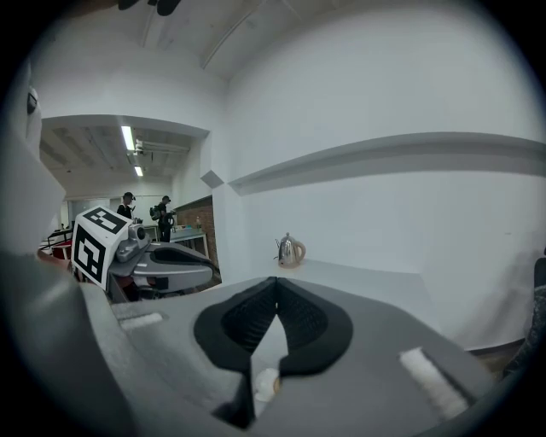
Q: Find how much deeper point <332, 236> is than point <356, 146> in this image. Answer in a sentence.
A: The difference in camera distance, point <332, 236> minus point <356, 146>, is 0.245 m.
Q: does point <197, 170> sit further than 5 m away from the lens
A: No.
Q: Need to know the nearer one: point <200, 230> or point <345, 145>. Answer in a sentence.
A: Of point <200, 230> and point <345, 145>, the camera is closer to point <345, 145>.
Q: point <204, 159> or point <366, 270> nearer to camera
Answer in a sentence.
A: Comparing point <204, 159> and point <366, 270>, the smaller distance from the camera belongs to point <366, 270>.
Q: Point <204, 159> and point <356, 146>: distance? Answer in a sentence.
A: The distance separating point <204, 159> and point <356, 146> is roughly 1.564 m.
